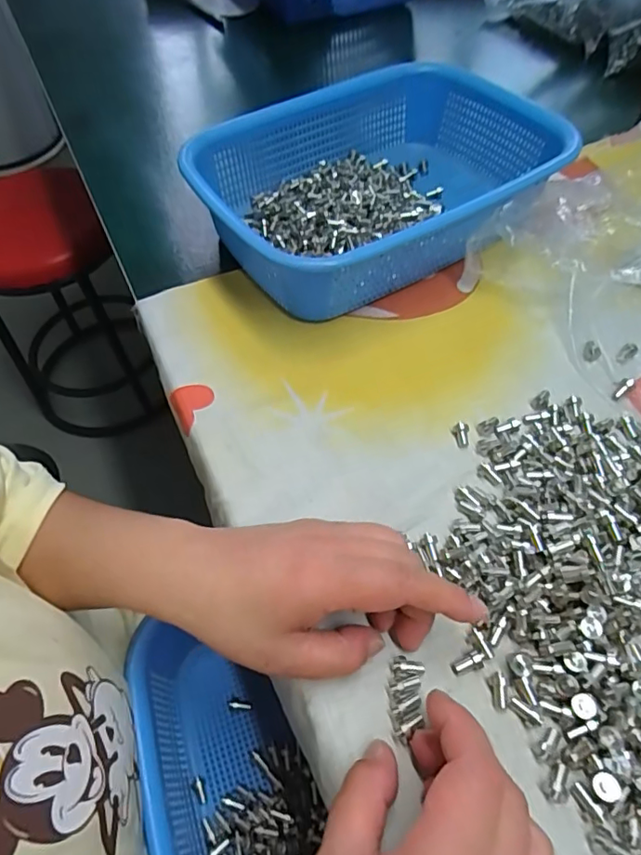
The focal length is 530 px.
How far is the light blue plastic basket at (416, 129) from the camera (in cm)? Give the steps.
Endpoints: (240, 269), (564, 118)
True span ~ 29.8 cm
Span in pixels = sqrt((564 - 240)**2 + (269 - 118)**2) = 357 px
Depth = focal length * true span / span in pixels = 530 * 29.8 / 357 = 44.2 cm
